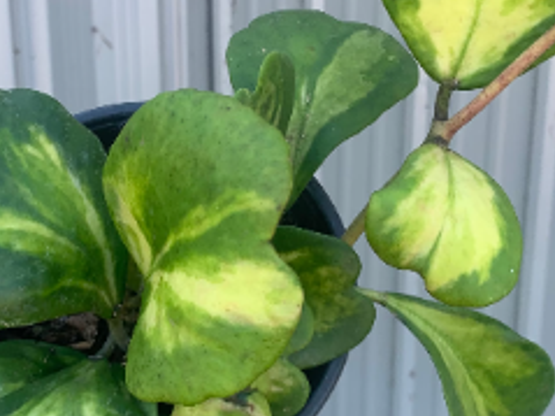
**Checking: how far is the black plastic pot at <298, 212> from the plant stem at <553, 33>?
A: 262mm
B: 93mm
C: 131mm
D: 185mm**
C

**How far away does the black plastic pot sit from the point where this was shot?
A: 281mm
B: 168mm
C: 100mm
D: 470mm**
D

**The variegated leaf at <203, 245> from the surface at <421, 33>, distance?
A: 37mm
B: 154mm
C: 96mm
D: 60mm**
C

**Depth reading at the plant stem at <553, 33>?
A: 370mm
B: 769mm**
A

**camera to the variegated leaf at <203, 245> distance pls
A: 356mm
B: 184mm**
A

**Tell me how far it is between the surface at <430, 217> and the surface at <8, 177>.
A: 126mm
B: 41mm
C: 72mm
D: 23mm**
A

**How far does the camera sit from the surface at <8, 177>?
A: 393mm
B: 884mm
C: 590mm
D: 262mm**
A

